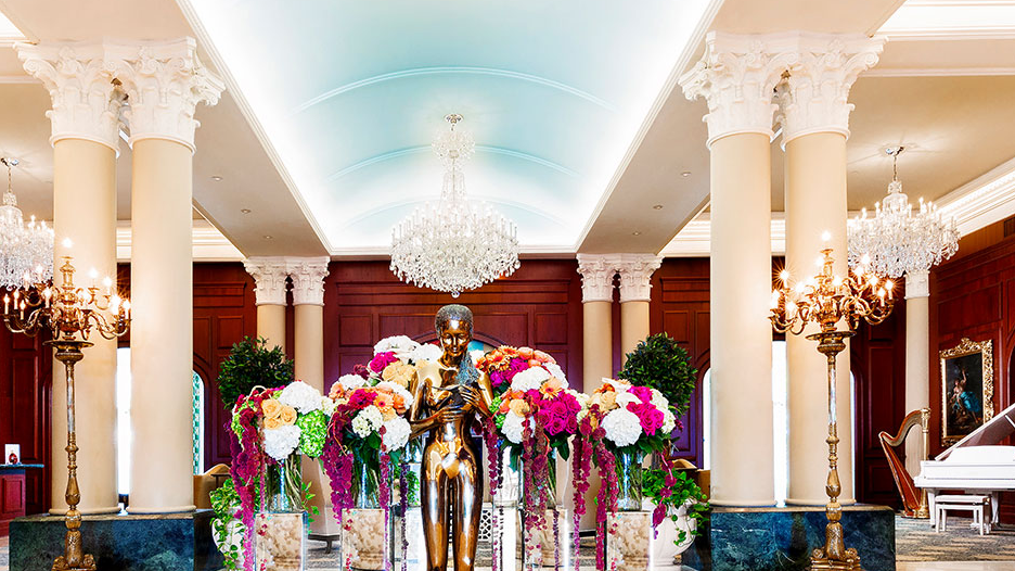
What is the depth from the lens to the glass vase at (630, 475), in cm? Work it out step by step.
Edge pixels: (630, 447), (630, 510)
Real span across the line of sight ≈ 23.8 cm
Span in the image = 510 - 447 = 63 px
Focal length ≈ 1120 px
Depth = focal length · real span / span in the image = 1120 · 23.8 / 63 = 423.1 cm
